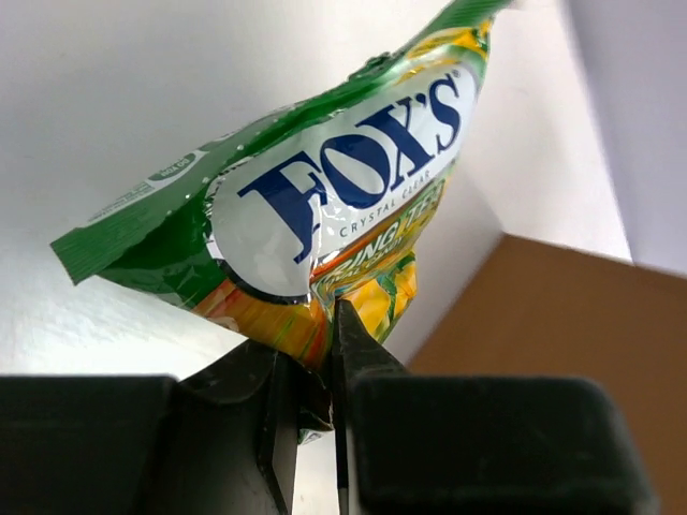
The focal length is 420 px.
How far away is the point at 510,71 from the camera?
341 mm

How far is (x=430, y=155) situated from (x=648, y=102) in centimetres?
40.5

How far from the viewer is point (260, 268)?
0.282 feet

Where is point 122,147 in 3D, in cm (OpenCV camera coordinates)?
(-9.1, -4.9, 17.8)

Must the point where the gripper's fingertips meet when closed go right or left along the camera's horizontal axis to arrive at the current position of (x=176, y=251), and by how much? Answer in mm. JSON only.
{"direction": "left", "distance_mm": 24}

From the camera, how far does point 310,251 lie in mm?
94

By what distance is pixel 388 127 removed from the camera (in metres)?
0.105

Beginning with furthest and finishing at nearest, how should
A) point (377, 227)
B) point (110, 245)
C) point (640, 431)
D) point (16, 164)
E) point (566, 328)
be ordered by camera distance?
point (566, 328)
point (640, 431)
point (16, 164)
point (377, 227)
point (110, 245)

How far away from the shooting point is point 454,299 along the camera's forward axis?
1.194ft

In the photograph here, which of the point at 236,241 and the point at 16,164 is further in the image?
the point at 16,164

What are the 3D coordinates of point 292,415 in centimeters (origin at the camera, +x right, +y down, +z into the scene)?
(-1.1, 4.0, 10.9)

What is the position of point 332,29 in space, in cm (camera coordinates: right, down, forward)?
(-0.2, -12.7, 22.8)

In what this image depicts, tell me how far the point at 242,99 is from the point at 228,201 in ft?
0.466

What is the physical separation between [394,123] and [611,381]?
24.8 cm

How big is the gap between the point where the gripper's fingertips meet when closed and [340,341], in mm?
48

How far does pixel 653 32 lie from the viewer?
33.7 centimetres

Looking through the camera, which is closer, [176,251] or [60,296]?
[176,251]

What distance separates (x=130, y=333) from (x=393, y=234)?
5.65 inches

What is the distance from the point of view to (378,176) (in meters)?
0.104

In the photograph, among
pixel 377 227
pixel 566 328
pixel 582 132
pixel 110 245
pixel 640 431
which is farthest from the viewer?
pixel 582 132

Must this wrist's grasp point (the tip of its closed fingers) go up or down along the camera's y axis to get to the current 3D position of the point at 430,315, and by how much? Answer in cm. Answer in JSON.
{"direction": "down", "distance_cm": 2.8}

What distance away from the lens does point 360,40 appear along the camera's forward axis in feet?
0.791

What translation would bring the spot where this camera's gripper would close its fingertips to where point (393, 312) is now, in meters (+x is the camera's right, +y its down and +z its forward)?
(0.029, 0.004, 0.022)

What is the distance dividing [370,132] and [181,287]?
57mm

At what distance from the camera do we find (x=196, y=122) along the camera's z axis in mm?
195

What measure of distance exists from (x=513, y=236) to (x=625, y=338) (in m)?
0.134

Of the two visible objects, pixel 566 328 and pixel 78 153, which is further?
pixel 566 328
